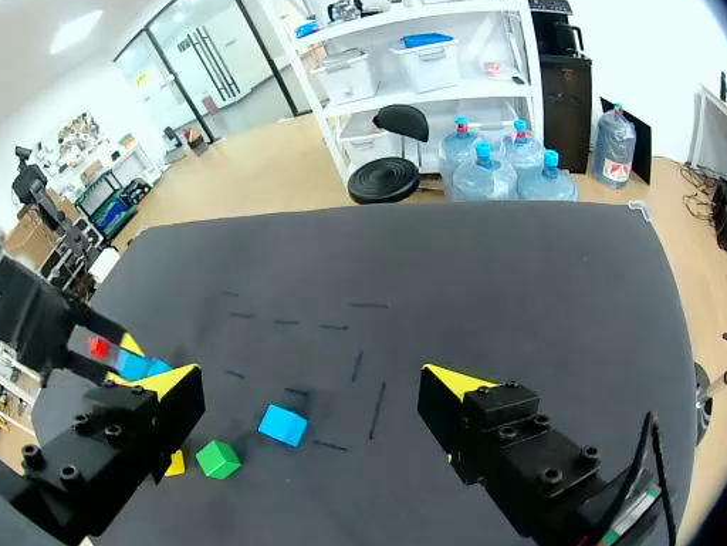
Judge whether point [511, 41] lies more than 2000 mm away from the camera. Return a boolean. False
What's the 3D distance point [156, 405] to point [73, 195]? 4788 mm.
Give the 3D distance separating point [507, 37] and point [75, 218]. 4666 mm.
